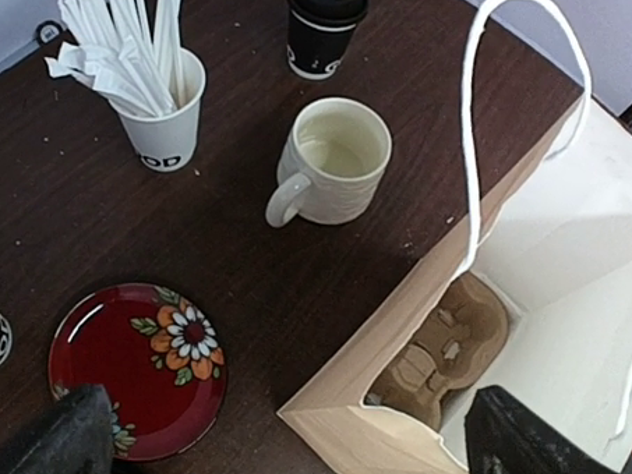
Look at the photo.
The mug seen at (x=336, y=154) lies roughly 15.9 inches from the fingertips.
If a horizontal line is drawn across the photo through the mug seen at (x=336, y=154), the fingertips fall below it.
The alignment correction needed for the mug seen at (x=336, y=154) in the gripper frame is 1.9 inches to the right and 3.7 inches down.
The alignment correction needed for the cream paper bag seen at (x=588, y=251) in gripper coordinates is 8.0 inches to the right and 2.9 inches down.
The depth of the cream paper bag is 10.7 inches.
